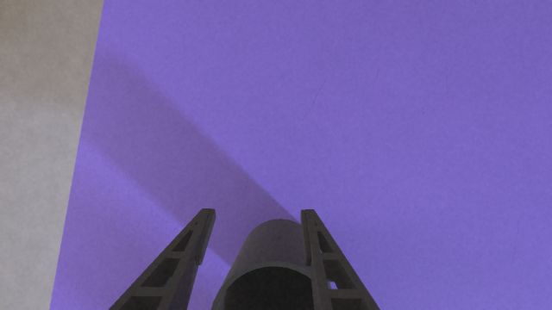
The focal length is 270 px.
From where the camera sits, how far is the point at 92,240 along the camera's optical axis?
26.3 centimetres

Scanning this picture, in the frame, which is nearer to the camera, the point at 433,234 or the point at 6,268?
the point at 433,234

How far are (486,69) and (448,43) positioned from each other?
42 millimetres

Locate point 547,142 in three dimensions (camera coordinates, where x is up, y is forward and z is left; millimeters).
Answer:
(11, 246, -245)

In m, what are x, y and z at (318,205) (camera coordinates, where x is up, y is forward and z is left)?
(-0.047, 0.254, -0.040)

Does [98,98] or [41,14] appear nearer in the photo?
[98,98]

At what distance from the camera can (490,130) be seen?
0.815ft

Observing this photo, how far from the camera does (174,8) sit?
263mm

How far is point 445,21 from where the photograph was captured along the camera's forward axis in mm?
252

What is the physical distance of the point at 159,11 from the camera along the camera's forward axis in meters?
0.264

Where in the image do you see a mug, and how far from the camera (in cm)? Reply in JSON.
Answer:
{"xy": [272, 281], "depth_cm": 25.1}

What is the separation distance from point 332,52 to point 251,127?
104mm

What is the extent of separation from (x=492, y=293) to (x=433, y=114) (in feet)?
0.559

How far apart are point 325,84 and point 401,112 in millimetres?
74

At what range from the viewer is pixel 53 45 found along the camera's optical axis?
1.162m

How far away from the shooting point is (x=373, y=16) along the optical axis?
10.03 inches

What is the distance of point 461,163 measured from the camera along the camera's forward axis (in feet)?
0.818
